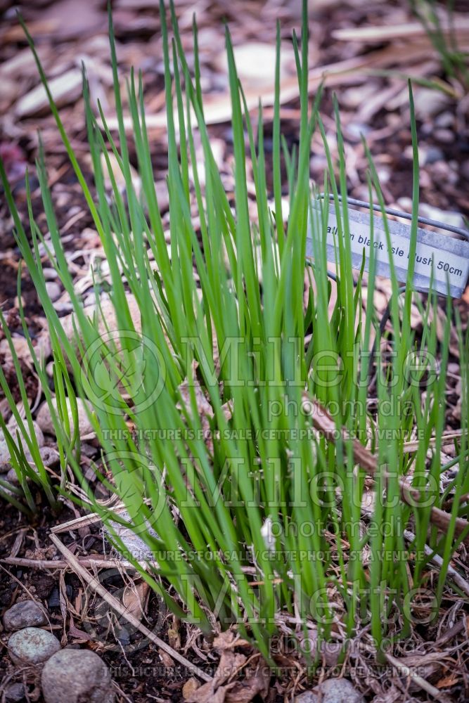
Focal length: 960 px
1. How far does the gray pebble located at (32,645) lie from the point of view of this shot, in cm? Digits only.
50.6
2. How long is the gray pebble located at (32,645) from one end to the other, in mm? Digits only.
27
